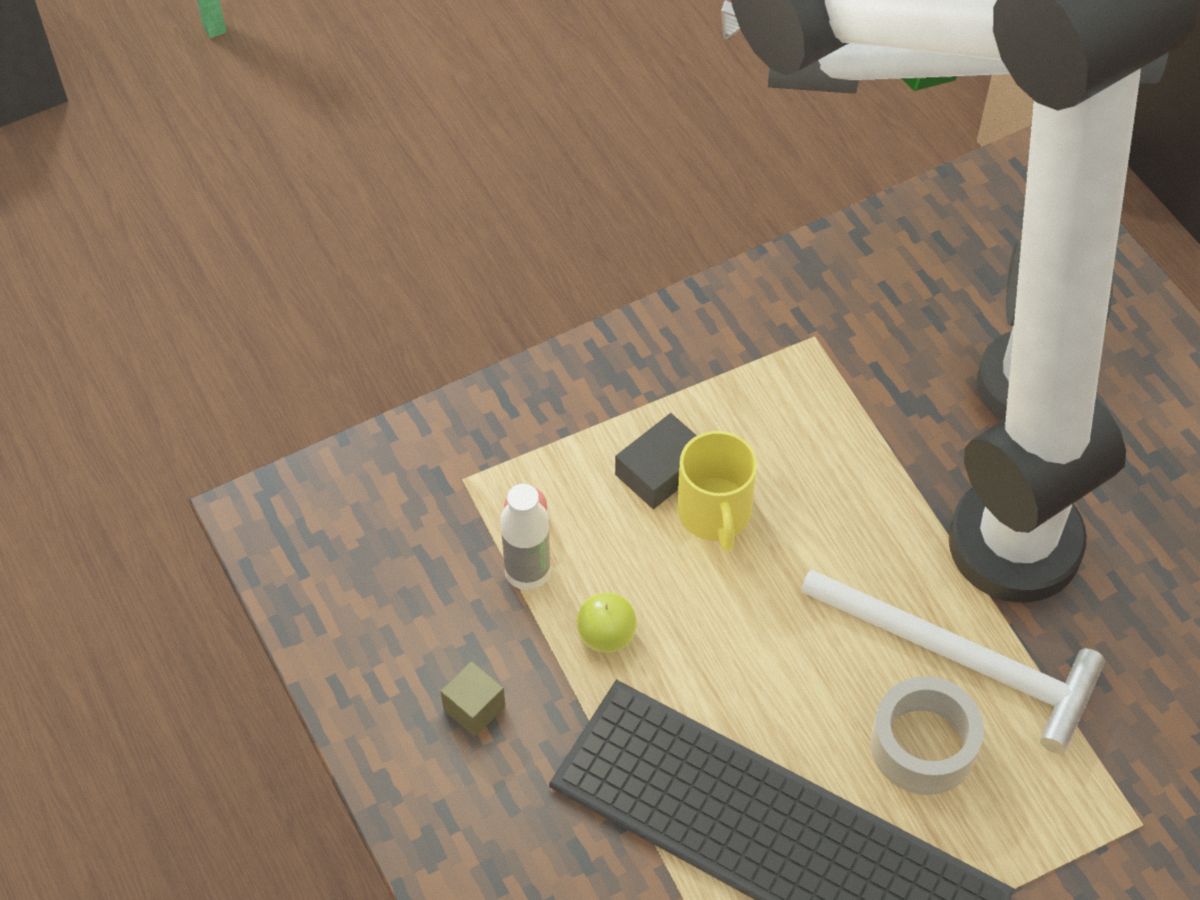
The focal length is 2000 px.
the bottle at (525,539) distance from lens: 6.5 ft
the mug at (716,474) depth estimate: 7.0 ft
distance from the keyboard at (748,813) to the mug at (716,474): 1.3 ft
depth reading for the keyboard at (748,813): 6.3 ft
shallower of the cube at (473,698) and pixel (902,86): The cube at (473,698)
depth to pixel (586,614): 6.6 ft
